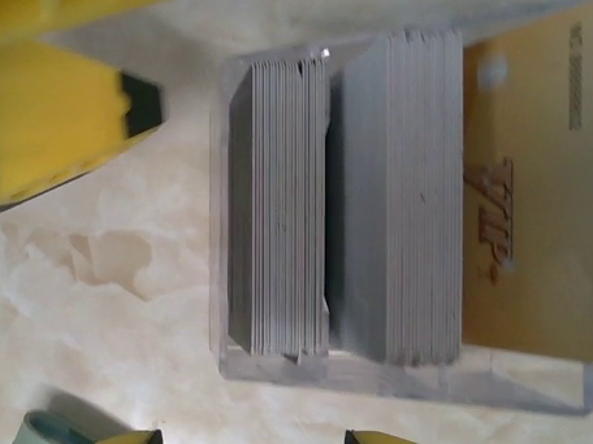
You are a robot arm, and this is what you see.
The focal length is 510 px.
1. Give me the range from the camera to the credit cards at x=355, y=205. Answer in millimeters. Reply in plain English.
Judging by eye, the credit cards at x=355, y=205 are 144 millimeters from the camera.
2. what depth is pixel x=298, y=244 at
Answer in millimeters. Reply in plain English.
In this image, the depth of pixel x=298, y=244 is roughly 147 millimeters.
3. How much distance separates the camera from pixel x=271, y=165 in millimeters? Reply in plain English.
From where the picture was taken, pixel x=271, y=165 is about 148 millimeters away.
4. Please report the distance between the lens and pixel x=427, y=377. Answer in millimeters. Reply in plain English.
Judging by eye, pixel x=427, y=377 is 193 millimeters from the camera.
